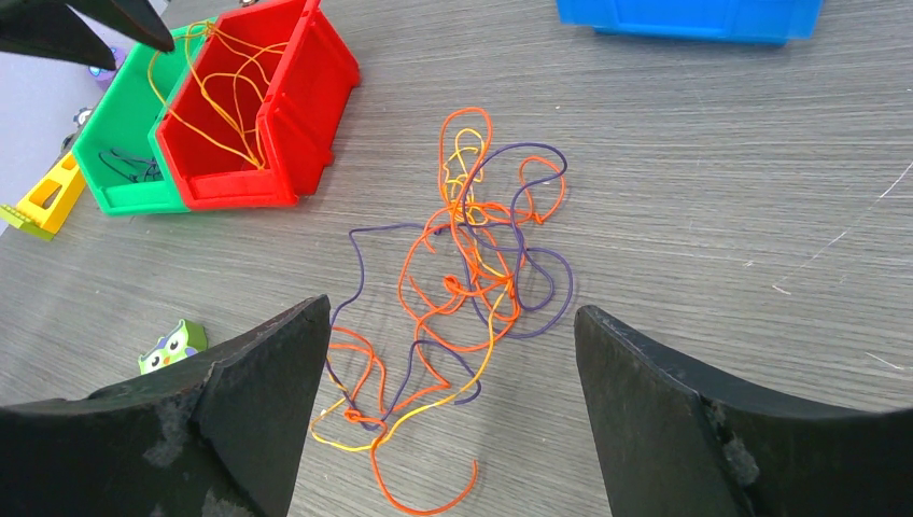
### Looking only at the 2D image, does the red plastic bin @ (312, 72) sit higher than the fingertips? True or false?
True

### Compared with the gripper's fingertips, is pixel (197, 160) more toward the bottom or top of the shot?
Top

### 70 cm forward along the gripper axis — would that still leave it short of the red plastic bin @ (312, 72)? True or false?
False

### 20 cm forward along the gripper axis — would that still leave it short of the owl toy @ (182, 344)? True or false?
False

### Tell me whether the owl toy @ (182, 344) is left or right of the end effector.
left

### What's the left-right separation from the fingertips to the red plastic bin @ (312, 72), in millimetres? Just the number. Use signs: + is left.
116

